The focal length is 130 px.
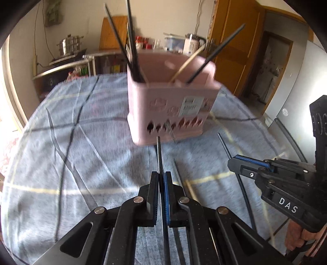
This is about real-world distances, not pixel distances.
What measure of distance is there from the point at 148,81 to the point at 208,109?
4.52 inches

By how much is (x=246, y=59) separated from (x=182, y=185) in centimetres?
182.8

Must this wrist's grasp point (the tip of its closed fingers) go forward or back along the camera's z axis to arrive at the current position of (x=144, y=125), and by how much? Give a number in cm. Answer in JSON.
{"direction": "forward", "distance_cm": 6.2}

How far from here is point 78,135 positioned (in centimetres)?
20.6

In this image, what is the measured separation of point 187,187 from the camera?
0.173 m

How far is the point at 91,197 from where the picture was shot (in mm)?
140

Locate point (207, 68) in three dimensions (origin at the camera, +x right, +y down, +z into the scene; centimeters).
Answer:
(8.6, -14.3, 19.8)

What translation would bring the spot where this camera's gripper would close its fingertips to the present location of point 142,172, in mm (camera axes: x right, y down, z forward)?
(-27, 8, 49)

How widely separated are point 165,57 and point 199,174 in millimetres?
216

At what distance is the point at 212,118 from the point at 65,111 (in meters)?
0.388

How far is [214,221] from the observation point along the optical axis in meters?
0.062

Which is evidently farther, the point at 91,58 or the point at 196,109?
the point at 91,58

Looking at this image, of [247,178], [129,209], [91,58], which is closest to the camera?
[129,209]

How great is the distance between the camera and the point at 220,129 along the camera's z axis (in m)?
0.272

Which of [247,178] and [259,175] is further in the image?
[247,178]

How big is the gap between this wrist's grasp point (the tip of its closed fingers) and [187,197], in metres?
0.053

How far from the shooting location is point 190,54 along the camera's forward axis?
0.955 m

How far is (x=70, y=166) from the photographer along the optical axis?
163 mm

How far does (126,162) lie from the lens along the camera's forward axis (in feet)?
0.606

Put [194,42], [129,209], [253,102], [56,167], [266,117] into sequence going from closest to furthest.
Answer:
[129,209]
[56,167]
[194,42]
[266,117]
[253,102]

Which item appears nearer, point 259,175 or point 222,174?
point 259,175

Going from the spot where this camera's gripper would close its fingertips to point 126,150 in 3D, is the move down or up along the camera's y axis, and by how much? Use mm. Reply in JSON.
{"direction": "up", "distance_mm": 23}

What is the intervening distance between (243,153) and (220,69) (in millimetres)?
1433

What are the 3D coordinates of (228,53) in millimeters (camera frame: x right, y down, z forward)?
(783, -1049, 1034)

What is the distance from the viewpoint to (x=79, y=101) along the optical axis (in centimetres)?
28.5

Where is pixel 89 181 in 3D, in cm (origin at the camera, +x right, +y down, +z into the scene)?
(-10.6, 5.6, 15.4)

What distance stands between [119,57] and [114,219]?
1509 millimetres
